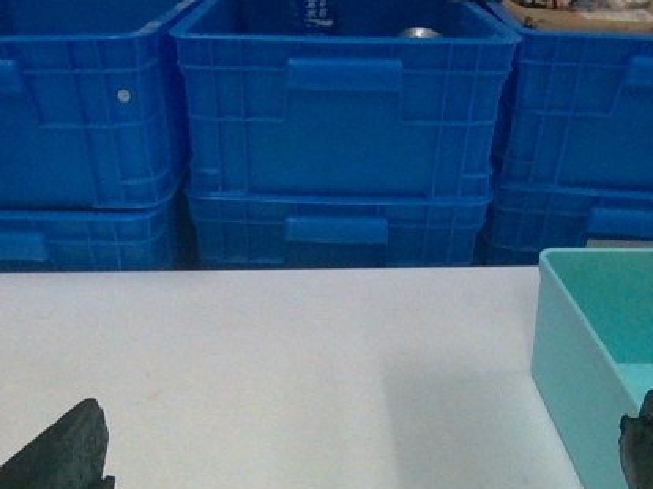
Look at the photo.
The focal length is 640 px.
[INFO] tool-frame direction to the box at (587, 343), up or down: down
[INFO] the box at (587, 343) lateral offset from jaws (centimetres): right 14.7
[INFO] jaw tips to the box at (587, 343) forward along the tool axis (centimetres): 21.5
